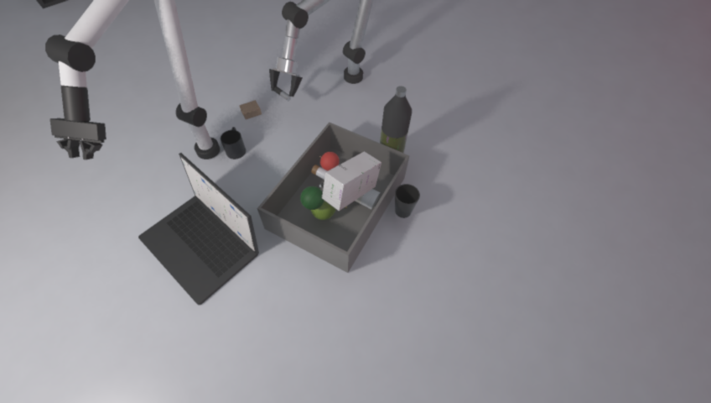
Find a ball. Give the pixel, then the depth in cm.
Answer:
(312, 198), 104.9 cm

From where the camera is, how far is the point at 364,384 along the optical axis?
0.917m

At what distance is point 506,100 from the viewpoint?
1.510m

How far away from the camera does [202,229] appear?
1.130 m

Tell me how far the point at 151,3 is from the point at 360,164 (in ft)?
5.159

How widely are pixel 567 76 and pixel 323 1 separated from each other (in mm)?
1105

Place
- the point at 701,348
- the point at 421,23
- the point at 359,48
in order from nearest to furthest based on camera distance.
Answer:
the point at 701,348
the point at 359,48
the point at 421,23

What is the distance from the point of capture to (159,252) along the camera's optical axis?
108.6cm

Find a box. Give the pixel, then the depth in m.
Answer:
(350, 180), 0.994 m

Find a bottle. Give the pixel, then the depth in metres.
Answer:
(396, 121), 1.108 metres

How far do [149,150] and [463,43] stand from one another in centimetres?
142.1

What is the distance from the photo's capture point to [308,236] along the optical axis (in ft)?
3.335

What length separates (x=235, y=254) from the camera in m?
1.086

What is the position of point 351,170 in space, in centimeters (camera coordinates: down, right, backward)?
(-8.8, -1.1, -102.8)

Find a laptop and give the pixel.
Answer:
(203, 238)

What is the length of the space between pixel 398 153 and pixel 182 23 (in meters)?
1.315

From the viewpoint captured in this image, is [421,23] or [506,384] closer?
[506,384]

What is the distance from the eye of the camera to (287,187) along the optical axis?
1153mm

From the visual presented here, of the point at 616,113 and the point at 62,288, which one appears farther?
the point at 616,113

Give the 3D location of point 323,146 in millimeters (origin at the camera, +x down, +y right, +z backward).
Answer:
(-190, -112, -1272)

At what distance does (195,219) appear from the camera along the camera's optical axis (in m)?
1.150
